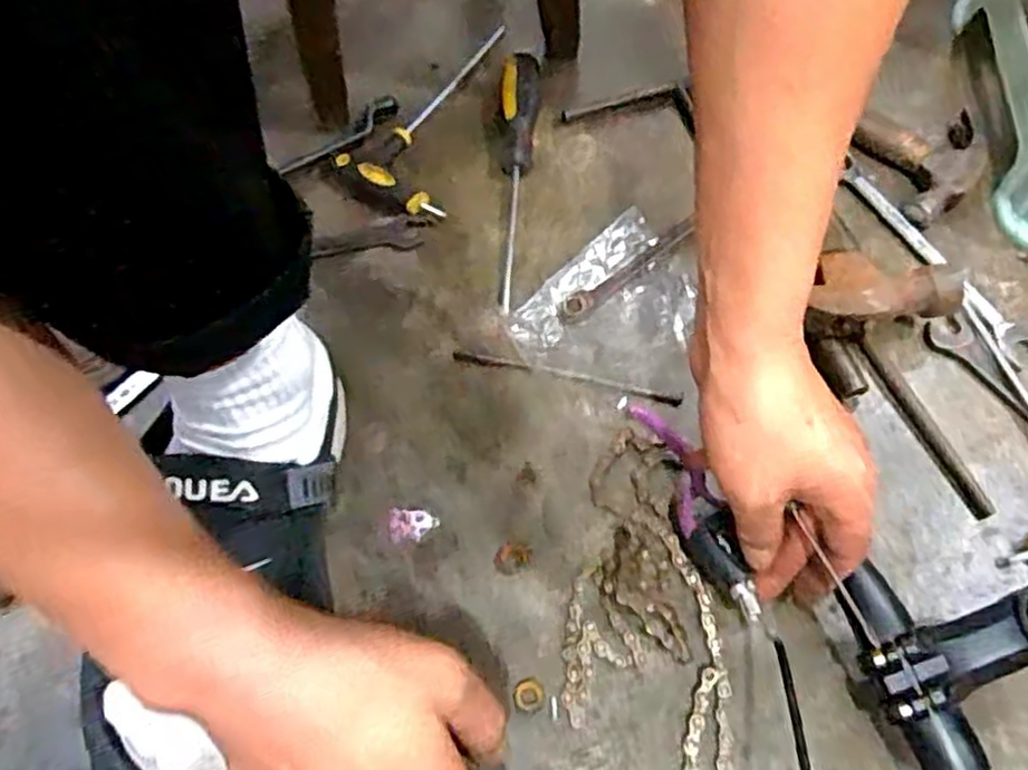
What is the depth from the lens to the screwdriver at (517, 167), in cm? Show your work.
Opposite edges: (512, 54), (510, 311)
Actual span parallel to the image plane: about 18.6 cm
Span in pixels = sqrt((512 - 510)^2 + (311 - 54)^2) = 257 px
Focal length: about 800 px
Depth = focal length * actual span / span in pixels = 800 * 18.6 / 257 = 57.9 cm
